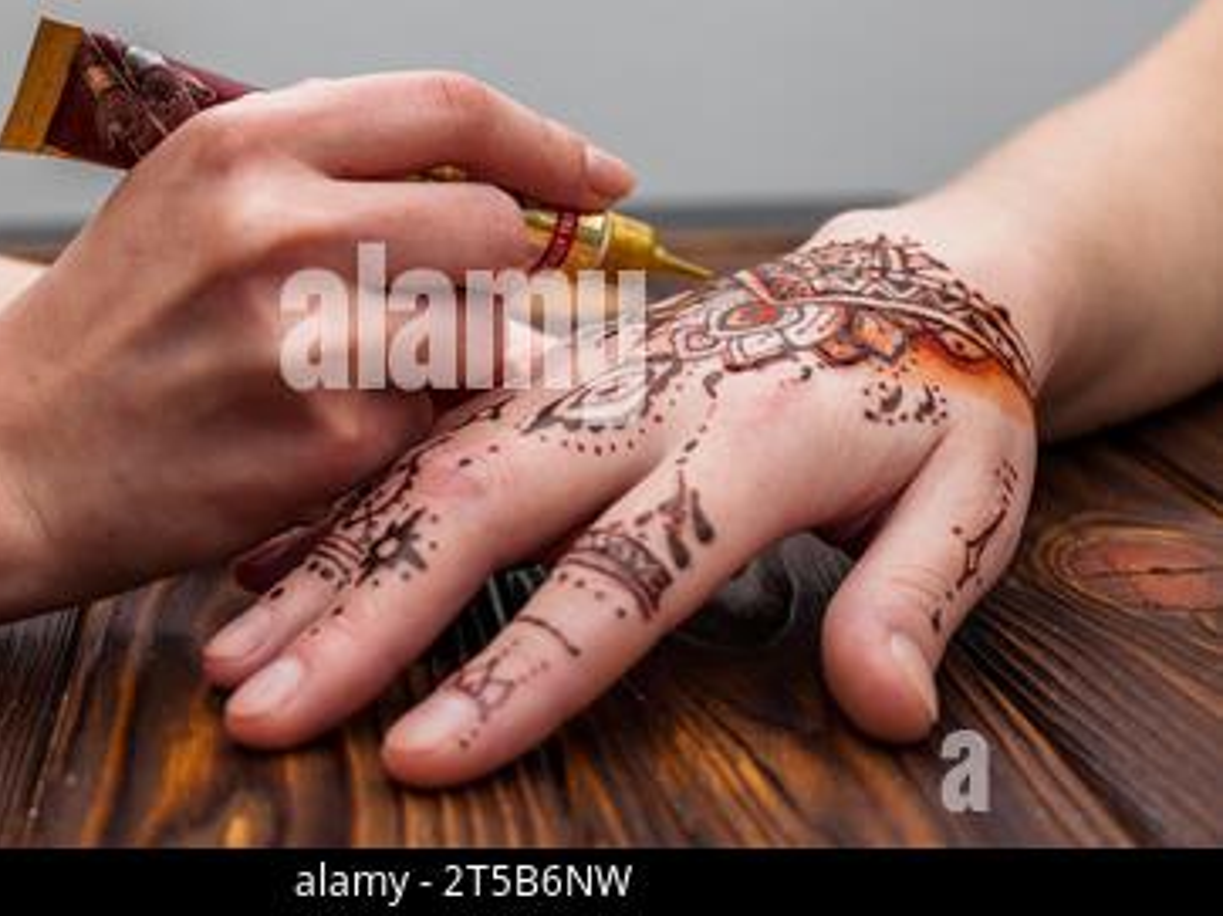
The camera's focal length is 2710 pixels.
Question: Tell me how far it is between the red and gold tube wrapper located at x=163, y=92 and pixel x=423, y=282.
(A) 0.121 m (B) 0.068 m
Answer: (B)

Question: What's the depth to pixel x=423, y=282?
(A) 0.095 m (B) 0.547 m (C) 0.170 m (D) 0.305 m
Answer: (B)

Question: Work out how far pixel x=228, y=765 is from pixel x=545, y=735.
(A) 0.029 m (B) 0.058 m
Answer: (B)

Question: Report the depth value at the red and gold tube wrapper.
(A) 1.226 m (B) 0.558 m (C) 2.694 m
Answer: (B)

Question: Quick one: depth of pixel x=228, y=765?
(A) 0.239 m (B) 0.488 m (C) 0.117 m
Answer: (B)

